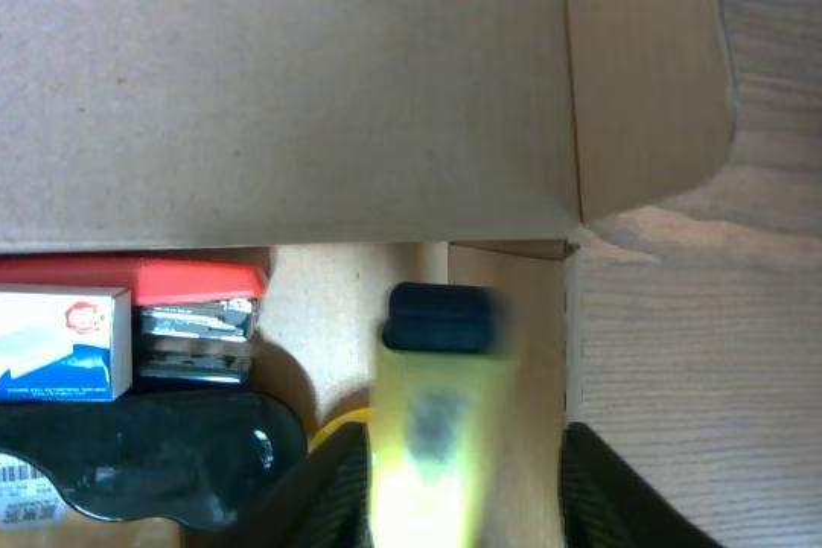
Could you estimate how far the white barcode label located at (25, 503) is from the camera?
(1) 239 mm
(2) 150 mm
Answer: 2
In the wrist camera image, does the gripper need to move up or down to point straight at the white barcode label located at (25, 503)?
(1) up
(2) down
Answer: 2
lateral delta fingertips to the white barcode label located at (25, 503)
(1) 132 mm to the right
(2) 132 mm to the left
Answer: 2
